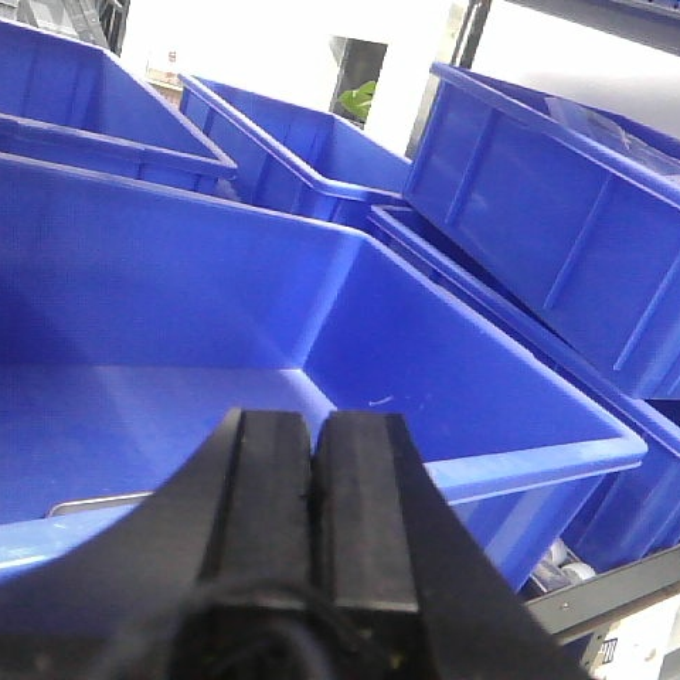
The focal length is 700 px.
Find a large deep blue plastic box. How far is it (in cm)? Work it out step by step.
Location: (636, 268)
Edges: (547, 322), (640, 165)
Apparent span = √((640 − 547)² + (322 − 165)²) = 182 px
Physical span ≈ 16.6 cm
Distance = focal length × physical span / apparent span = 700 × 16.6 / 182 = 63.8 cm
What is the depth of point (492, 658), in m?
0.065
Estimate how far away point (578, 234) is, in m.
0.644
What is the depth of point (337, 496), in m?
0.092
